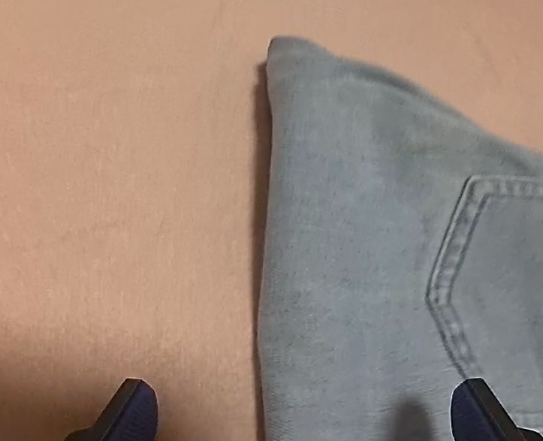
I want to know how far pixel column 442, row 68 is from the camera. Round it.
27 centimetres
Along the viewing direction, how far away is pixel column 55, row 192? Round it.
13 centimetres
What's the additional depth of pixel column 230, row 193 compared with pixel column 491, row 398? Round it.
7 centimetres
Can you estimate how far pixel column 491, row 398 is from pixel column 55, row 192? Round it.
13 centimetres
Estimate depth: pixel column 104, row 215. Round it.
14 centimetres
Which one is closer to the lens, pixel column 238, row 409 or pixel column 189, row 52, in this image?
pixel column 238, row 409
How far off is pixel column 442, row 68 from pixel column 189, row 52? Round it.
17 centimetres
